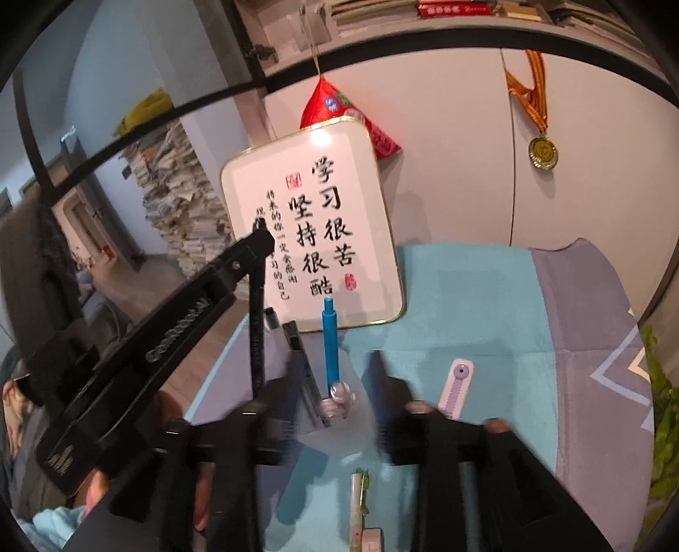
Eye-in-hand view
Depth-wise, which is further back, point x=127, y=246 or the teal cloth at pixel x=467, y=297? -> point x=127, y=246
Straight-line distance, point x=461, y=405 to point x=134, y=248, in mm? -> ~3647 millimetres
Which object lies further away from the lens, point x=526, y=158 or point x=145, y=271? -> point x=145, y=271
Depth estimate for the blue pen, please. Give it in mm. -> ~184 millimetres
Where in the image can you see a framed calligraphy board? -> x=314, y=221
